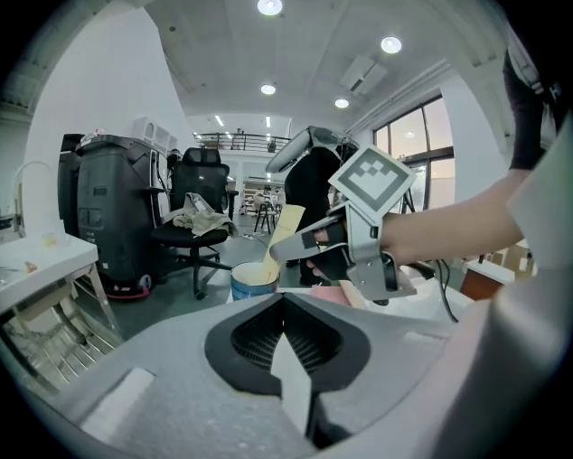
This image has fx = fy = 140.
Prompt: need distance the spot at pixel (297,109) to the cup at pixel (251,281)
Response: About 7.155 metres.

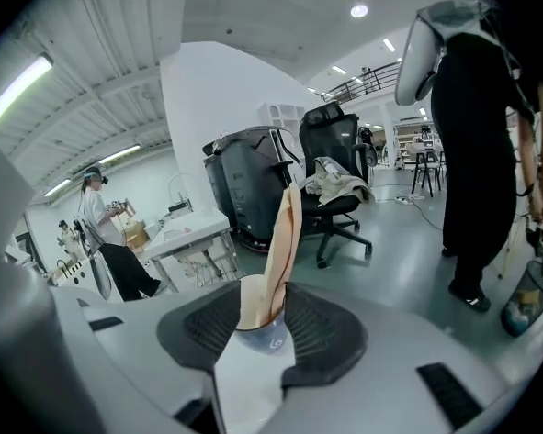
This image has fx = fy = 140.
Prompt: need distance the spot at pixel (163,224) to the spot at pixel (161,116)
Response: About 2.716 metres.

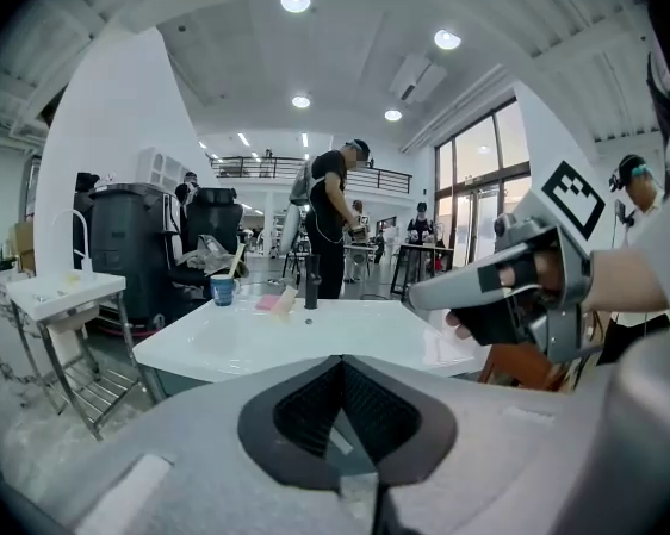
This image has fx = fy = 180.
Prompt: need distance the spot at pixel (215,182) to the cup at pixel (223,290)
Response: About 4.663 metres.

